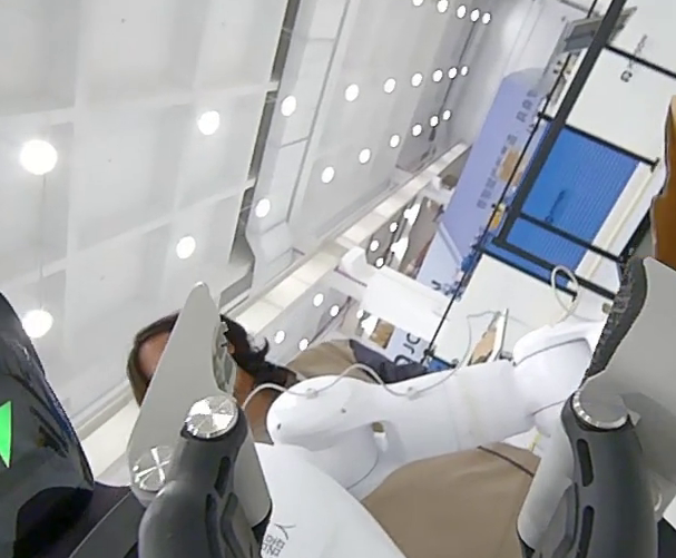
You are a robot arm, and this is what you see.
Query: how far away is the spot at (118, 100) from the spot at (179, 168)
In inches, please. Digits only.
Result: 29.9
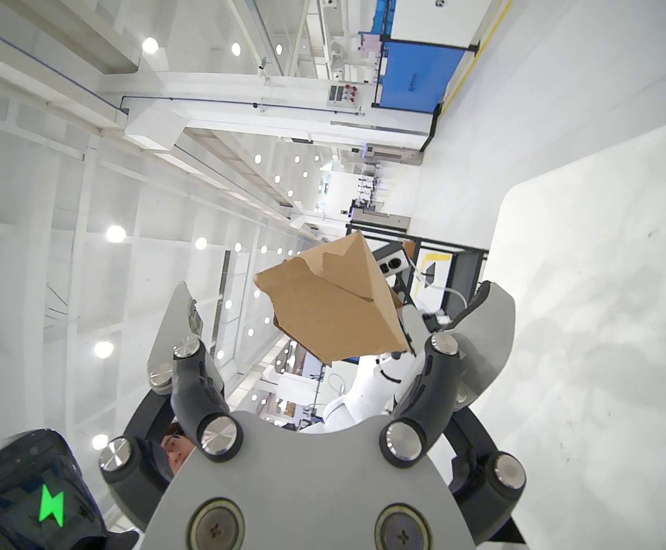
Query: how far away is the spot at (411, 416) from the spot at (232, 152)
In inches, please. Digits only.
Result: 196.4
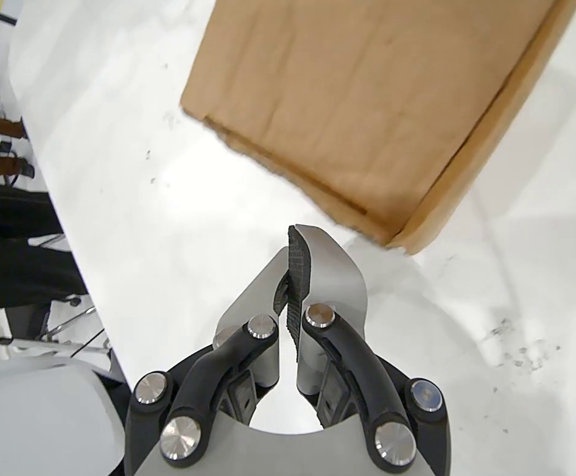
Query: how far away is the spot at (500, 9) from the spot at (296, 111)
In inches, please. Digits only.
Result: 3.9
